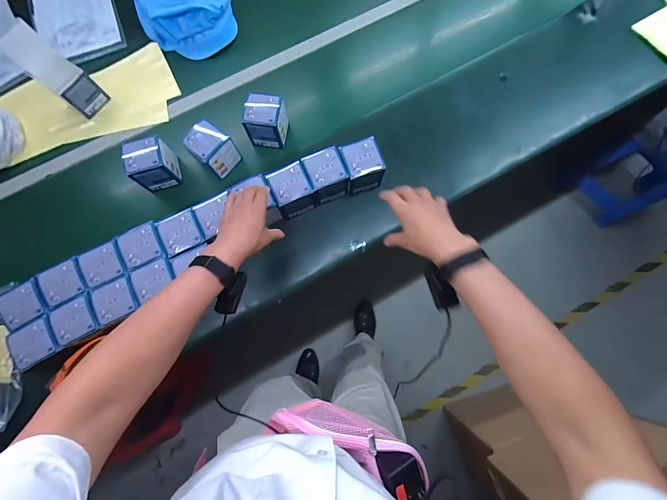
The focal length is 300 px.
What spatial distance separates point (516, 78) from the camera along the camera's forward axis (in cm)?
82.2

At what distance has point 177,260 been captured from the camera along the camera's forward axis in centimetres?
60.9

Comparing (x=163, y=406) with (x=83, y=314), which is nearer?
(x=83, y=314)

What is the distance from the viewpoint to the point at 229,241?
1.492 feet

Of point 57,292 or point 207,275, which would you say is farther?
point 57,292

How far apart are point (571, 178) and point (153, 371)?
178.7 centimetres

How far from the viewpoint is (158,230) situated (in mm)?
621

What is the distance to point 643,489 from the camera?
8.28 inches

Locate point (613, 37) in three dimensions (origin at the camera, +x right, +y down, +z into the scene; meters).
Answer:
(0.791, -0.600, 0.839)

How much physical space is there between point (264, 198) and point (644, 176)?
64.89 inches

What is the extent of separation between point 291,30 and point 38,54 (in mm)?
699

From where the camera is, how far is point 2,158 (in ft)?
2.57

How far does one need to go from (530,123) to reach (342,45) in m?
0.79

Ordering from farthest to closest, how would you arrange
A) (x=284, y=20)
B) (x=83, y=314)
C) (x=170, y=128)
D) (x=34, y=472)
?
(x=284, y=20) > (x=170, y=128) > (x=83, y=314) > (x=34, y=472)

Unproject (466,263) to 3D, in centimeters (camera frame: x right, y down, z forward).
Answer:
(17.4, 1.7, 38.8)

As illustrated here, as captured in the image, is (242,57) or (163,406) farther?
(163,406)

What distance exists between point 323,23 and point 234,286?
99.4 centimetres

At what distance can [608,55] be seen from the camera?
32.13 inches

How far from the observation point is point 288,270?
2.529ft

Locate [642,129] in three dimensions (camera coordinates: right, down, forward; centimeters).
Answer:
(119.2, -46.7, 114.6)

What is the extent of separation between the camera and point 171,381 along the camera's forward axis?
115.1 centimetres

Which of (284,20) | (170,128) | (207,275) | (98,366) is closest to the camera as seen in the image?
(98,366)

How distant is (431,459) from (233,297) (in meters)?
1.21
